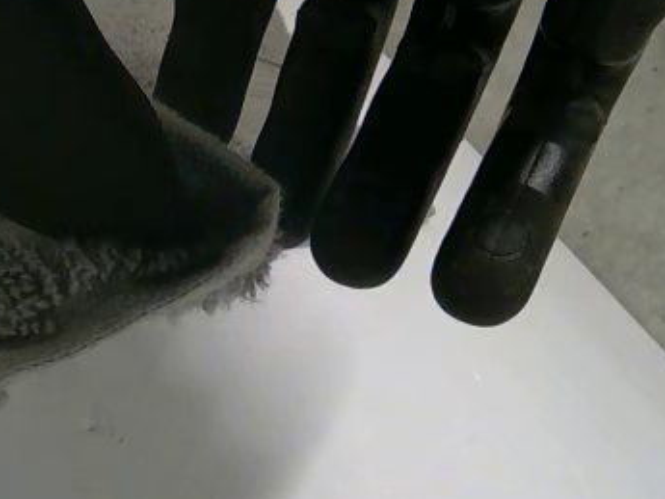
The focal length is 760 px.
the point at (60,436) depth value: 6.1 inches
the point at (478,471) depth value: 10.9 inches
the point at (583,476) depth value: 13.5 inches
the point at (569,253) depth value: 25.6 inches
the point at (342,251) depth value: 5.0 inches
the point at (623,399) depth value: 18.3 inches
